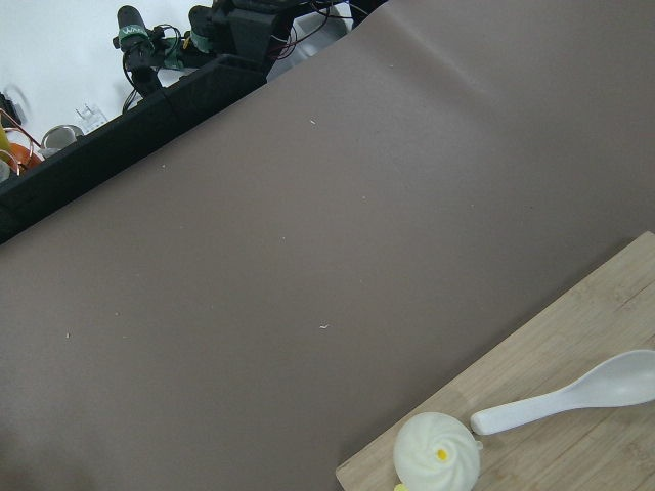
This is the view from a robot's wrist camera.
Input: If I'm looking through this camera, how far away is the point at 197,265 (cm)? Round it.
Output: 45 centimeters
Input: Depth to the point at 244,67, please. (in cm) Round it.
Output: 51 centimeters
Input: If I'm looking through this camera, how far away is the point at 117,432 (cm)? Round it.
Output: 39 centimeters
